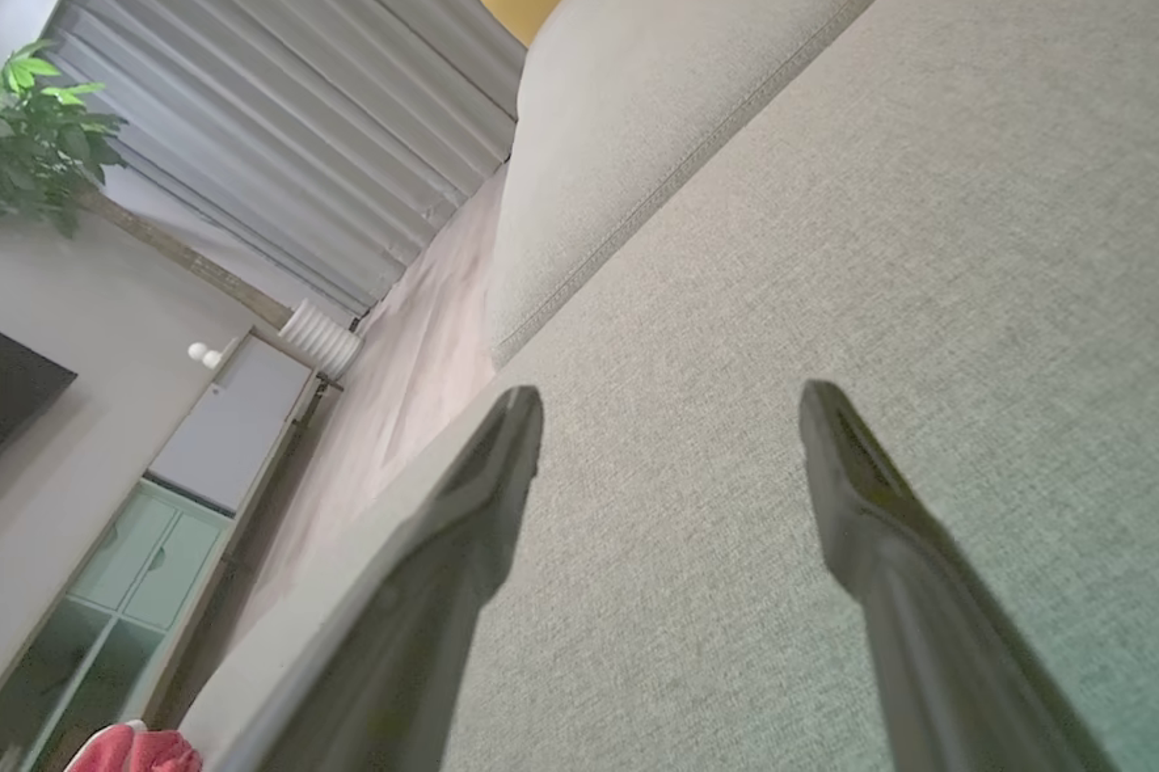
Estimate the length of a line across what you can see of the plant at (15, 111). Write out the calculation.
True size ≈ 75.6 cm
Edge pixels: (12, 220), (18, 48)
Apparent size = sqrt((18 - 12)^2 + (220 - 48)^2) = 172 px
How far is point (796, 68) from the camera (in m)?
0.545
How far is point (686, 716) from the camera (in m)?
0.179
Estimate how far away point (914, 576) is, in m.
0.071
